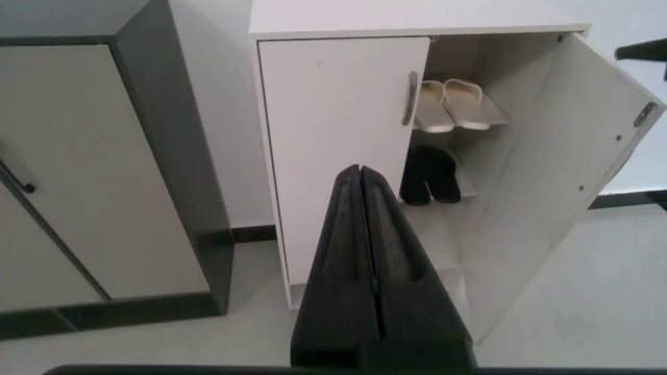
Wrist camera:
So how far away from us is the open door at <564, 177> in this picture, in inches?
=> It's about 23.0 in away.
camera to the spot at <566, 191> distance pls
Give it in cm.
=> I'd say 58.2 cm.
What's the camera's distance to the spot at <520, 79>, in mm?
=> Roughly 662 mm from the viewpoint.
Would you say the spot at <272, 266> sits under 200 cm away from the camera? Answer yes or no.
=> Yes.
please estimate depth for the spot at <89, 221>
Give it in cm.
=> The camera is 67.5 cm from the spot at <89, 221>.
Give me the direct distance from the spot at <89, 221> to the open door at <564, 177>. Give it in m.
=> Somewhere around 0.886 m.
